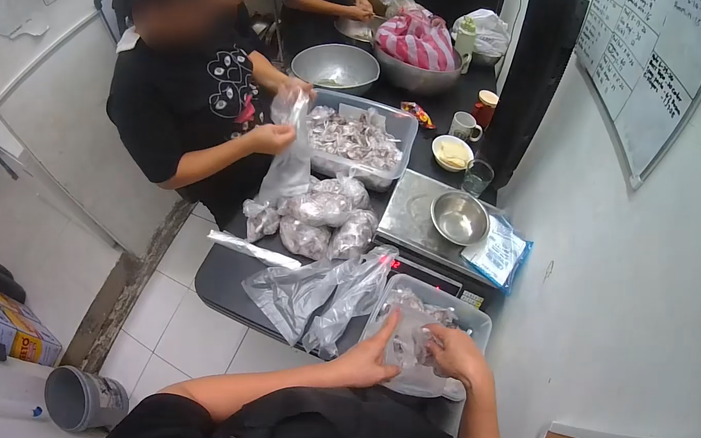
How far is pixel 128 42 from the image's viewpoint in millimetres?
456

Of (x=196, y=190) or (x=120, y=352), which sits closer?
(x=196, y=190)

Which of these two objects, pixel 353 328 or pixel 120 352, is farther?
pixel 120 352

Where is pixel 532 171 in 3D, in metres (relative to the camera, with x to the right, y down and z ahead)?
(0.548, -0.148, 0.820)

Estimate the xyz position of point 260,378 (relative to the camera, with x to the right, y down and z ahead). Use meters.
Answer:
(-0.113, 0.209, 0.364)

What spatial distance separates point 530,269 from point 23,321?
7.031 ft

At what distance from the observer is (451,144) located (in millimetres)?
1052

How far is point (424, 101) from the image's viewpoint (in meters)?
1.222

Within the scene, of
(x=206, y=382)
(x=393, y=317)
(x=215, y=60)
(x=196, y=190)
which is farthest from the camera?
(x=196, y=190)

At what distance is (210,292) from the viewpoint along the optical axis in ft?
2.464

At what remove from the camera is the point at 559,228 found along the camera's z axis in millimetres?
604

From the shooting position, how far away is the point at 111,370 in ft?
3.824

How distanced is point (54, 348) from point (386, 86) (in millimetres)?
2067

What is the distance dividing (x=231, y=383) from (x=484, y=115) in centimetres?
117.9

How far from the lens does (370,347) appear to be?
1.367ft

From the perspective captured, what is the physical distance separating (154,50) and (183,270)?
1385mm

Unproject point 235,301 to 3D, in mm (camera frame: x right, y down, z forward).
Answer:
(-288, 210, 741)

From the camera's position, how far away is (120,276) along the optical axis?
1.324 metres

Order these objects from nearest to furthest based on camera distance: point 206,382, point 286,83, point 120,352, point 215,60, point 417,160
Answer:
1. point 206,382
2. point 215,60
3. point 286,83
4. point 417,160
5. point 120,352

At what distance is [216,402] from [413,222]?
60.2 cm

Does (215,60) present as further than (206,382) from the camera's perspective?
Yes

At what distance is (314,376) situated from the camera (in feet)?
1.221

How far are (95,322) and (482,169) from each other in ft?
6.138
